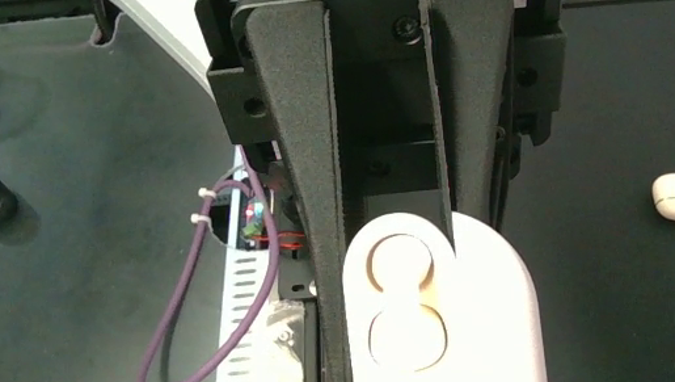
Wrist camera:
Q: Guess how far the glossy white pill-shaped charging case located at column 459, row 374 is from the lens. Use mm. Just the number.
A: 104
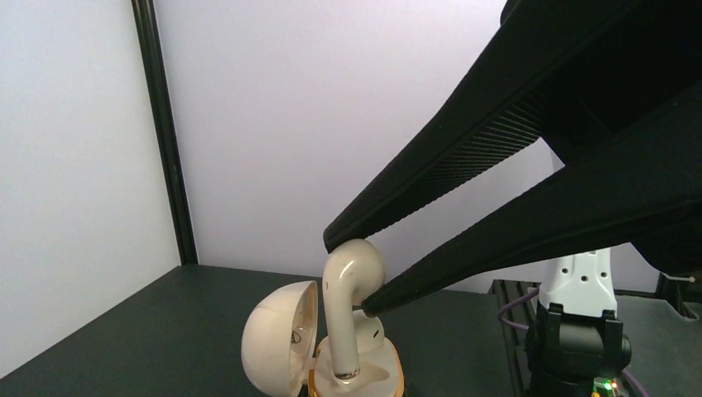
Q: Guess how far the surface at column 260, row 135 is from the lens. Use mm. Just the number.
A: 772
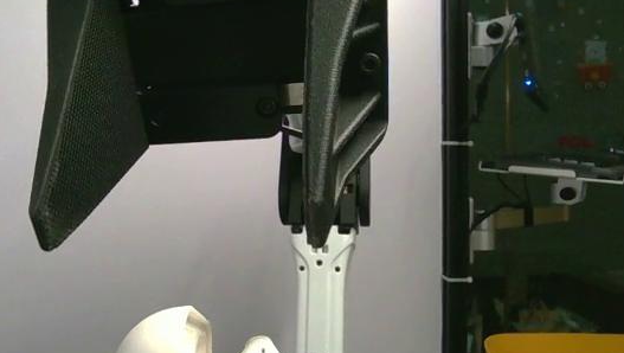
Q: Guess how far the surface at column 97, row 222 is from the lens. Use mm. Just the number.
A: 758
